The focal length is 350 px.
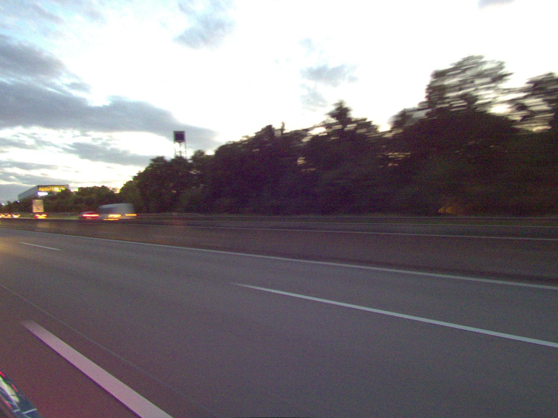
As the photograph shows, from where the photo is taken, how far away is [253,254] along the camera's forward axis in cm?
1228

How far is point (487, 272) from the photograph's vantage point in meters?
7.77

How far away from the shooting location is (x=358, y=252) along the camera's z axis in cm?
997

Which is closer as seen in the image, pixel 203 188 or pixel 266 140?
pixel 266 140

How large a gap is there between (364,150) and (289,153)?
956cm

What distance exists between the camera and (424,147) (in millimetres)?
37087

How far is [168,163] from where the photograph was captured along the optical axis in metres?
64.7

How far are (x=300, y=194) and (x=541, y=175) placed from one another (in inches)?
1018

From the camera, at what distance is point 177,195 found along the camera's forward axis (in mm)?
66145

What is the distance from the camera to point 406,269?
28.9 ft

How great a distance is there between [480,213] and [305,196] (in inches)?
752

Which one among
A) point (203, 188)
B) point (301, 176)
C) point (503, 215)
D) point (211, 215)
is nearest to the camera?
point (503, 215)

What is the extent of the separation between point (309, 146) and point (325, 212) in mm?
8861

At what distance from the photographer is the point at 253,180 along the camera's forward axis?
54308mm

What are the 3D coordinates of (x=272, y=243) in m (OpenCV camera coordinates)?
(-0.21, 1.17, 12.21)

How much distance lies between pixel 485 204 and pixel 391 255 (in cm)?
2567

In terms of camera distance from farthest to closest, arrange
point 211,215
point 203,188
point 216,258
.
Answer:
point 203,188 > point 211,215 > point 216,258

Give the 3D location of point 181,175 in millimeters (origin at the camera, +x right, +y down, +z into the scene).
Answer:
(-18186, -6206, 64877)

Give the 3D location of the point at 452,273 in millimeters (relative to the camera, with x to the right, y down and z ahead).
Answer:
(4024, 1454, 8086)

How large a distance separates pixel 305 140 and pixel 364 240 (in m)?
36.2

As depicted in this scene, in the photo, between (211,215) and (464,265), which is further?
(211,215)

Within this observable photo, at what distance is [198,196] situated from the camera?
5937 cm
